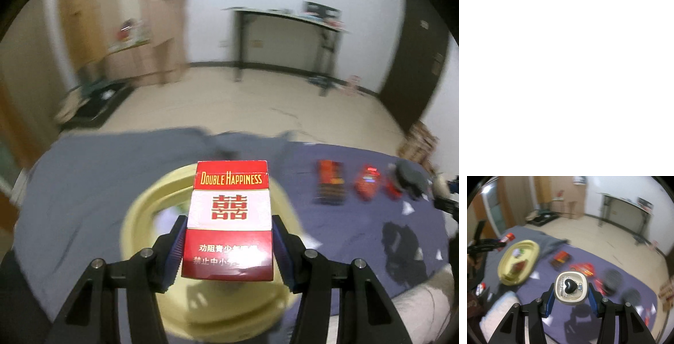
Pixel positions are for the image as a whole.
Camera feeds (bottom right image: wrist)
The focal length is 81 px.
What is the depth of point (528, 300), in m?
0.266
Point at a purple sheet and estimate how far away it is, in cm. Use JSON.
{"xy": [590, 324], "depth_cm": 19.9}
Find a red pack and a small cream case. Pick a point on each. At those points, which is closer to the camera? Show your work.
Red pack: pixel (509, 236), depth ≈ 23.8 cm
Small cream case: pixel (571, 287), depth ≈ 9.9 cm
Compare the depths: 9.9 < 23.8
Closer: small cream case
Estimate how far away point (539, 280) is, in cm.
31.0
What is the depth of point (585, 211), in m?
1.526
